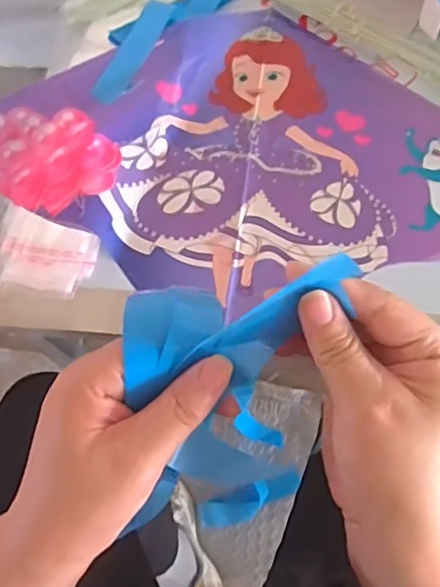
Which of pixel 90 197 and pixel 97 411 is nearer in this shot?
pixel 97 411

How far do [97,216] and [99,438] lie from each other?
53.0cm

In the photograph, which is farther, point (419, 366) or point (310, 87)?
point (310, 87)

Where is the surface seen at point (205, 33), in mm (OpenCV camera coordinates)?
(-19, -369, 836)

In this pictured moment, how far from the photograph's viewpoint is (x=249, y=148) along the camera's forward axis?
79.7 centimetres

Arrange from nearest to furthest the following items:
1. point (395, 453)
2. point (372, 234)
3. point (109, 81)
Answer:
point (395, 453) → point (372, 234) → point (109, 81)

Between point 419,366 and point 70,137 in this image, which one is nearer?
point 419,366

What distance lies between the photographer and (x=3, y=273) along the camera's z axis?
2.451 feet

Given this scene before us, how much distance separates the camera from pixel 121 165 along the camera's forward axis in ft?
2.557

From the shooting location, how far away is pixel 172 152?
80.9 cm

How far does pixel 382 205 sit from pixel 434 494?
55.8cm

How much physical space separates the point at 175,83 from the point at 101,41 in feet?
0.417

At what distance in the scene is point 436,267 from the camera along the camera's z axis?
28.09 inches

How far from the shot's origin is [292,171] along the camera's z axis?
2.555 ft

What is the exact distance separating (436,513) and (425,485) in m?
0.015

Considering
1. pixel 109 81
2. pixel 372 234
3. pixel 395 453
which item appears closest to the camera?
pixel 395 453

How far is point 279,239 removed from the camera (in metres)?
0.744

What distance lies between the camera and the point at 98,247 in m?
0.752

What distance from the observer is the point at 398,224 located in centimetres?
73.6

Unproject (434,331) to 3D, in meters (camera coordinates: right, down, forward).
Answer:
(0.093, 0.017, 0.249)

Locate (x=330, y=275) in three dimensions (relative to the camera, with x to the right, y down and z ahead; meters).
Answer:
(0.047, -0.008, 0.250)

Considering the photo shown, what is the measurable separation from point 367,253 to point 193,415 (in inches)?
20.41

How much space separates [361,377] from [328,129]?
2.023 ft
